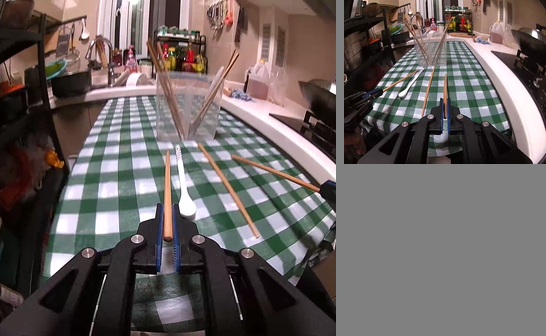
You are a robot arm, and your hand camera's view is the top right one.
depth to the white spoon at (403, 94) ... 9.3 inches.
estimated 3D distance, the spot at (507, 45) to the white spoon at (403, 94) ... 36.4 inches.
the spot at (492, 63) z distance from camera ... 11.4 inches.
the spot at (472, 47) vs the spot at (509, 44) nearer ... The spot at (472, 47).
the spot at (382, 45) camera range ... 31.8 inches.
